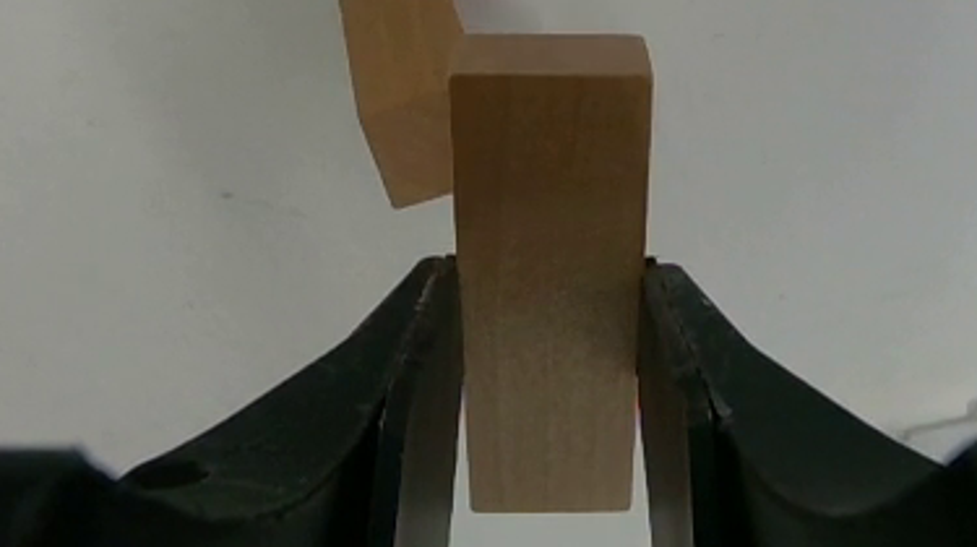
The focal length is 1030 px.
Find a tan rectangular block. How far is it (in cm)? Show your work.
Pixel: (548, 105)
Edge pixels: (459, 274), (642, 274)
Span in pixels = 642 − 459 = 183 px
Actual span ≈ 2.4 cm
Distance from the camera = focal length × actual span / span in pixels = 1030 × 2.4 / 183 = 13.5 cm
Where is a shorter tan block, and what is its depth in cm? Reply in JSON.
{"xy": [405, 32], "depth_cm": 21.1}
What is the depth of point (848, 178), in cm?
30.0
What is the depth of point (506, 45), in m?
0.13
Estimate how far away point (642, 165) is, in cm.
12.9
